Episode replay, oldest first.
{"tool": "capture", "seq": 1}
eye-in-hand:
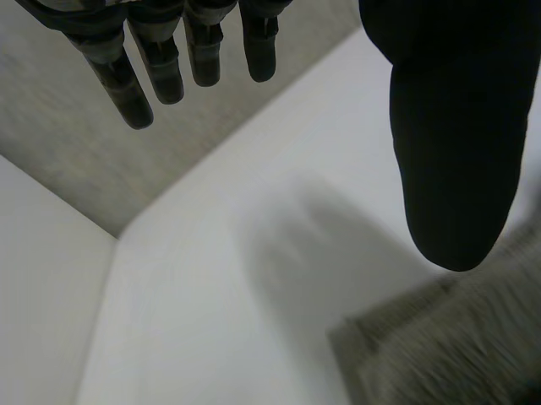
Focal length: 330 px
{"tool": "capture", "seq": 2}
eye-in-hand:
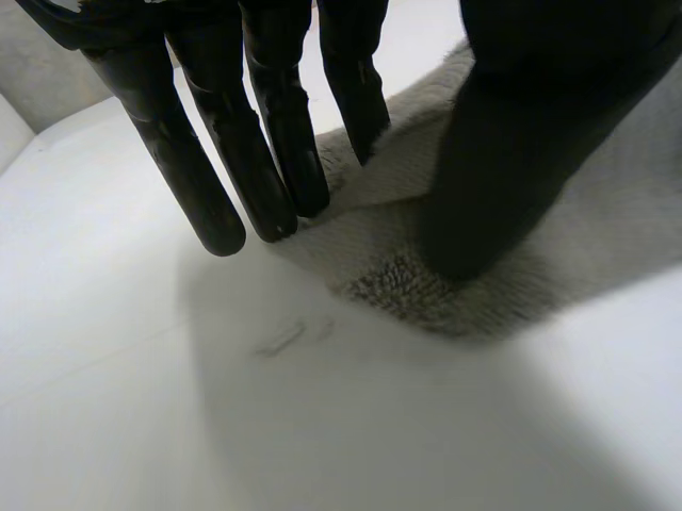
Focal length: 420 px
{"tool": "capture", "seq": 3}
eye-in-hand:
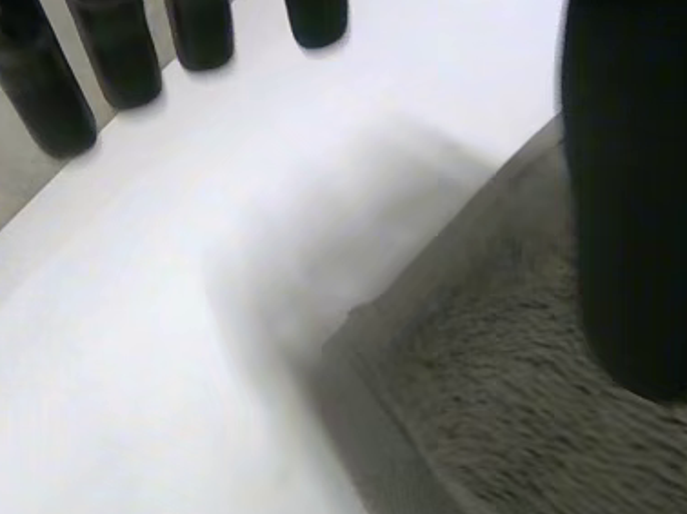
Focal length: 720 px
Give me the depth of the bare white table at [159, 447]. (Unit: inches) 9.1 inches.
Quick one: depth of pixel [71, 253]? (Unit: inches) 16.4 inches.
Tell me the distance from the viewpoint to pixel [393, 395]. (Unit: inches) 7.2 inches.
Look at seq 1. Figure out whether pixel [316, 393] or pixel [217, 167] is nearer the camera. Pixel [316, 393].
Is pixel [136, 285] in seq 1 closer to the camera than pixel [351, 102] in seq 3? No.
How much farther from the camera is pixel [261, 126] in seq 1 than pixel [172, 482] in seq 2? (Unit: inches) 15.8 inches.
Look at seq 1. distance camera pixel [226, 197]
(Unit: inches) 16.1 inches.
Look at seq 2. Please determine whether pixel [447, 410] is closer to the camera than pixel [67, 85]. Yes.
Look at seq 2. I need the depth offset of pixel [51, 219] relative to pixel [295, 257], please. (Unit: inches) 4.9 inches.
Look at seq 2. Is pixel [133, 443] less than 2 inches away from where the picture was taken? No.
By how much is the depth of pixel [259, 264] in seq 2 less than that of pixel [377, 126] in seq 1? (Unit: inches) 5.8 inches.
